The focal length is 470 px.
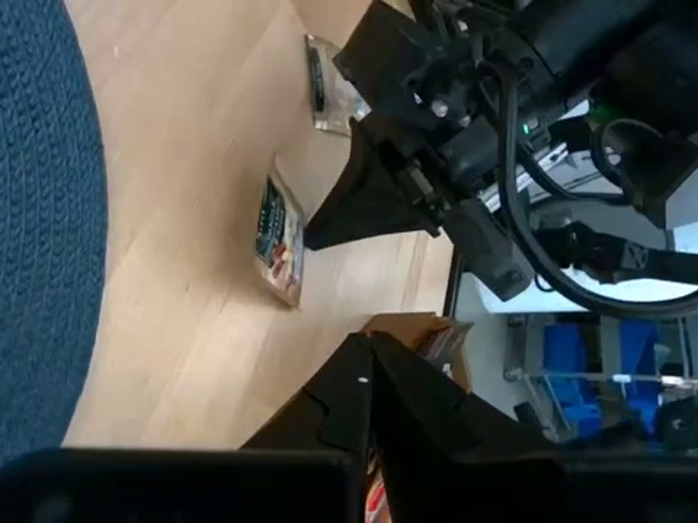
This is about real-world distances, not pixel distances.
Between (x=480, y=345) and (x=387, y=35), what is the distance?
3.238 m

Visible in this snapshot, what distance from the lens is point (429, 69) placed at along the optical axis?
20.4 centimetres

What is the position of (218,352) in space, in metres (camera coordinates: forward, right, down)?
(0.227, -0.064, 0.045)

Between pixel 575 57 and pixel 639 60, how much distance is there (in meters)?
0.025

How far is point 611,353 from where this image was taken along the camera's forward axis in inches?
138.30

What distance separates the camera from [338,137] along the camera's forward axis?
1.129 ft

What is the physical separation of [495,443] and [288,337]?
8.84 inches

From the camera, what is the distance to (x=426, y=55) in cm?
20.0

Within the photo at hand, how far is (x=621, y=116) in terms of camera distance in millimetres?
211

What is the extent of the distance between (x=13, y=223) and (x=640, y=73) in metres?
0.249

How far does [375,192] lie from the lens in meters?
0.261

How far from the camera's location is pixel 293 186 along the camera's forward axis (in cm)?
29.1

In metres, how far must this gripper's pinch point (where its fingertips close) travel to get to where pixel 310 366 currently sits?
0.190

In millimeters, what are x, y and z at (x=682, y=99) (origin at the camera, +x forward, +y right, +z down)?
(192, 129, -63)

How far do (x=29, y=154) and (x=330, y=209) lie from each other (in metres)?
0.157

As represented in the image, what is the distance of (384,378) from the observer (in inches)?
3.22

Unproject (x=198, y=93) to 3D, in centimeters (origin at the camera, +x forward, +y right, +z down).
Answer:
(22.9, -7.5, -8.4)

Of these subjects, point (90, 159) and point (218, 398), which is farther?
point (218, 398)

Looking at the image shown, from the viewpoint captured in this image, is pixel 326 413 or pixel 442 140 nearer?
pixel 326 413

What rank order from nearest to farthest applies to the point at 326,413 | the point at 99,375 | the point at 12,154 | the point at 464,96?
the point at 326,413
the point at 12,154
the point at 99,375
the point at 464,96

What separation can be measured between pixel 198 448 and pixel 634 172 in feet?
0.739

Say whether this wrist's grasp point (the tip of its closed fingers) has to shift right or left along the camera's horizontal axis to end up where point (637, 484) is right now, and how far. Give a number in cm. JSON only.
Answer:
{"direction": "right", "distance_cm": 2.0}

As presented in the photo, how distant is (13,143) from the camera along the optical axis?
152 millimetres

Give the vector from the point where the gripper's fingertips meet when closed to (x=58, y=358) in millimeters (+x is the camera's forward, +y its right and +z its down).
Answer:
(50, -105, 14)

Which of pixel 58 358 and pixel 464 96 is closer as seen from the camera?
pixel 58 358

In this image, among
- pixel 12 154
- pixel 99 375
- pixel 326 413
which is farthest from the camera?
pixel 99 375

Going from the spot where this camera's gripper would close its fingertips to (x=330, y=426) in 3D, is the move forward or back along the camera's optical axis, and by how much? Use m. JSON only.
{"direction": "back", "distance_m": 0.048}
